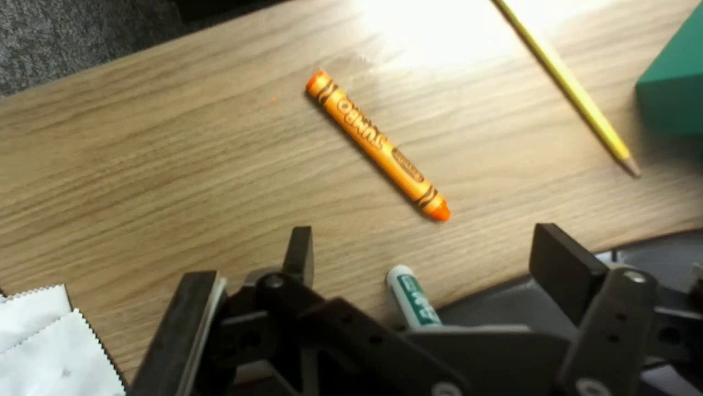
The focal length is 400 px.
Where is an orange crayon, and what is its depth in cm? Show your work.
Location: (379, 147)
Endpoints: (312, 77), (448, 219)
Apparent span = √((448 − 312)² + (219 − 77)²) = 197 px
Real span ≈ 12.0 cm
Distance = focal length × real span / apparent span = 400 × 12.0 / 197 = 24.4 cm
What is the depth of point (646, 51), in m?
0.248
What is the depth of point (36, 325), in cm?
26.9
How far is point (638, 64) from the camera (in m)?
0.249
